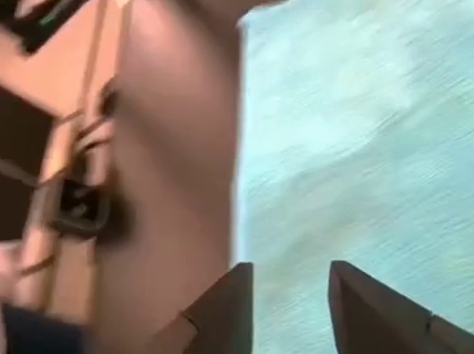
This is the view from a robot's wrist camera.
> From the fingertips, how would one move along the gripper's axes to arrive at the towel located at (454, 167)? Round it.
8 centimeters right / 1 centimeter up / 9 centimeters forward
